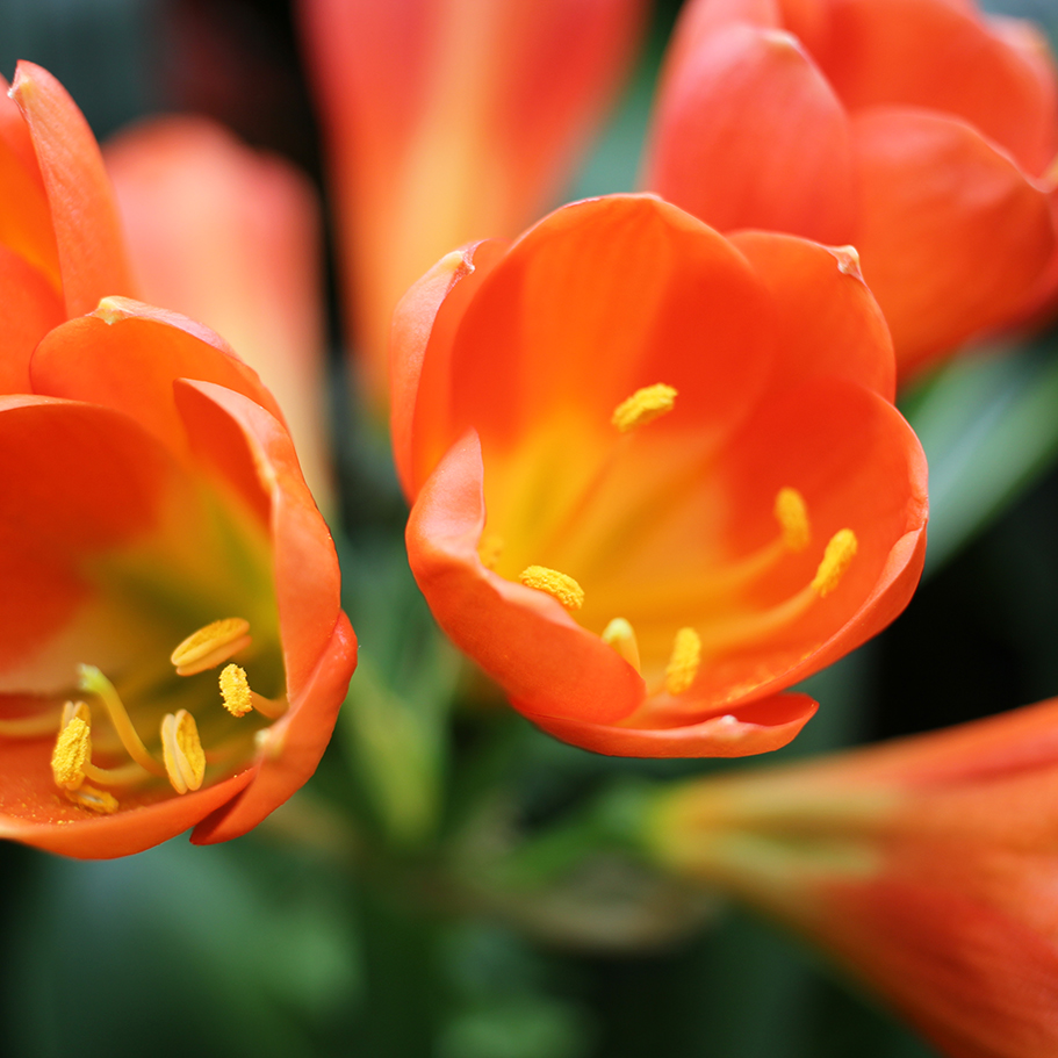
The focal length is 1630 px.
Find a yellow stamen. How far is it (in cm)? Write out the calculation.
Position in the image: (114, 712)
Edge pixels: (83, 664), (152, 770)
Apparent span = √((152 − 83)² + (770 − 664)²) = 126 px
Physical span ≈ 1.1 cm
Depth = focal length × physical span ÷ apparent span = 1630 × 1.1 ÷ 126 = 14.2 cm
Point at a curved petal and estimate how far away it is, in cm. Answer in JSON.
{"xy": [29, 789], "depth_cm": 14.2}
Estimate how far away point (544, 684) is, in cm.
13.4
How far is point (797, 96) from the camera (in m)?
0.158
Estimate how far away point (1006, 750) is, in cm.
16.0
